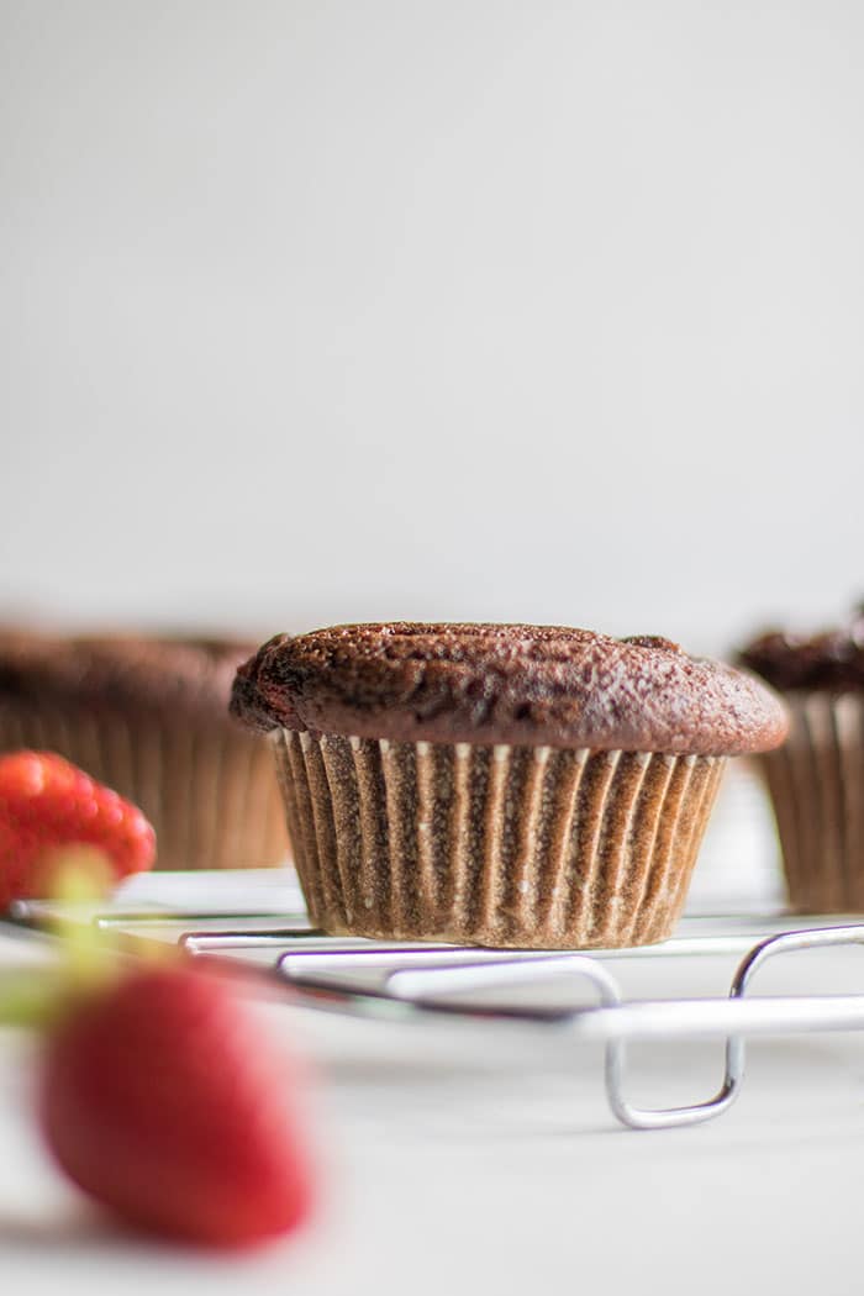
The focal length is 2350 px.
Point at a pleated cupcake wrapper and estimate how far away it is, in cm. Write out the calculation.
Location: (491, 838)
Edges: (289, 827), (697, 847)
Span in pixels = sqrt((697 - 289)**2 + (847 - 827)**2) = 408 px
Real span ~ 6.2 cm
Distance from the camera = focal length * real span / span in pixels = 2350 * 6.2 / 408 = 35.7 cm
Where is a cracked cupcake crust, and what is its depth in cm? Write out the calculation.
Location: (504, 689)
Edges: (236, 677), (784, 707)
Span in pixels = sqrt((784 - 236)**2 + (707 - 677)**2) = 549 px
Real span ~ 7.9 cm
Distance from the camera = focal length * real span / span in pixels = 2350 * 7.9 / 549 = 33.8 cm
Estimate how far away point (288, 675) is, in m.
0.34
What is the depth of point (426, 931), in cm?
35.3
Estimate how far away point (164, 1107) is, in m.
0.24
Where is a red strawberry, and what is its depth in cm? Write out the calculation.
Location: (177, 1110)
Edges: (80, 1001), (283, 1232)
Span in pixels = sqrt((283 - 80)**2 + (1232 - 1001)**2) = 308 px
Real span ~ 3.1 cm
Distance from the camera = focal length * real span / span in pixels = 2350 * 3.1 / 308 = 23.7 cm
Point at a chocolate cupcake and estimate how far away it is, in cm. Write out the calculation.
Location: (496, 778)
Edges: (279, 767), (776, 743)
Span in pixels = sqrt((776 - 279)**2 + (767 - 743)**2) = 498 px
Real span ~ 7.4 cm
Distance from the camera = focal length * real span / span in pixels = 2350 * 7.4 / 498 = 34.9 cm
